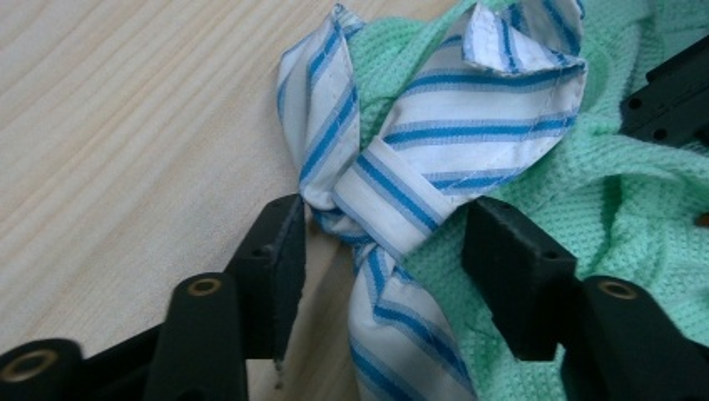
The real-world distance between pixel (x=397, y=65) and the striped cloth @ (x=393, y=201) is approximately 4.2 centimetres.
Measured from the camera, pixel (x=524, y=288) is 6.9 centimetres away.
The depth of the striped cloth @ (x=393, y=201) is 8.3 centimetres.
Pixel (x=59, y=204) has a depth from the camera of 11.1 centimetres.
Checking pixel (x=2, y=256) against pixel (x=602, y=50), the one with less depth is pixel (x=2, y=256).
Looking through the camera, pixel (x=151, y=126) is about 12.0 centimetres away.
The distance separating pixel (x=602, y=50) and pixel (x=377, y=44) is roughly 8.7 centimetres.
